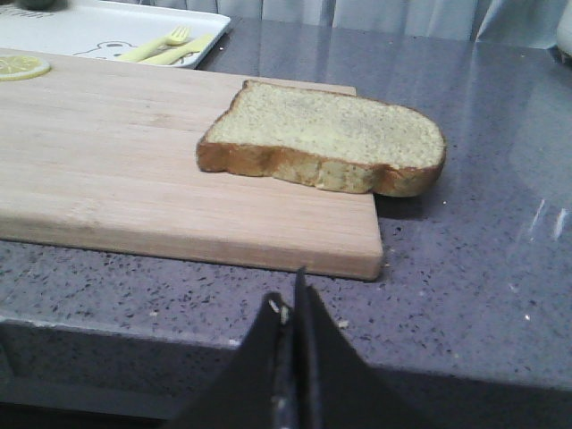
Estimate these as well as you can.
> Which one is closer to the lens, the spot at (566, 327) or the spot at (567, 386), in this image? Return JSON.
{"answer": "spot at (567, 386)"}
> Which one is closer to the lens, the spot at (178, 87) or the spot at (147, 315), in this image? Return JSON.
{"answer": "spot at (147, 315)"}
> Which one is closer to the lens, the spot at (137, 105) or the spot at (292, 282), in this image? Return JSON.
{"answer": "spot at (292, 282)"}
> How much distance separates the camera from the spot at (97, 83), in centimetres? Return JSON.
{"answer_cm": 35.2}
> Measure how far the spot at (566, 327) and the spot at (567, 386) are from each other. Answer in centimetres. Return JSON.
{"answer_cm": 3.4}
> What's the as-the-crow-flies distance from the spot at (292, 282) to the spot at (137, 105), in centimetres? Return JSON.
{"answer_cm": 19.3}
